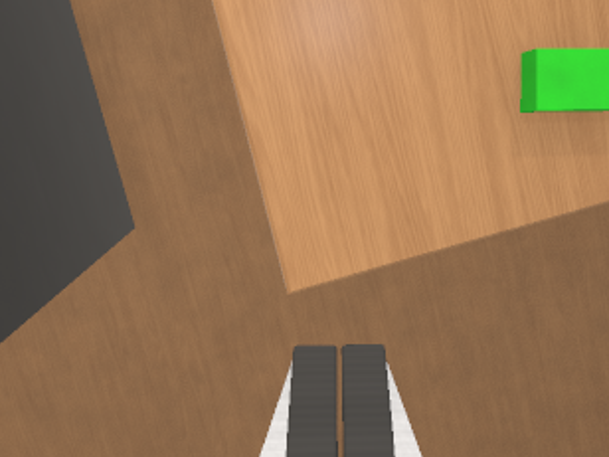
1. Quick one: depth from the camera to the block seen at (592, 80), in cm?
31.3 centimeters.
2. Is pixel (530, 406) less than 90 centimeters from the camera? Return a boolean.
False
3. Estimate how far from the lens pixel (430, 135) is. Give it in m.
0.327 meters.
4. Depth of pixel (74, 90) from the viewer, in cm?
81.8 centimeters.
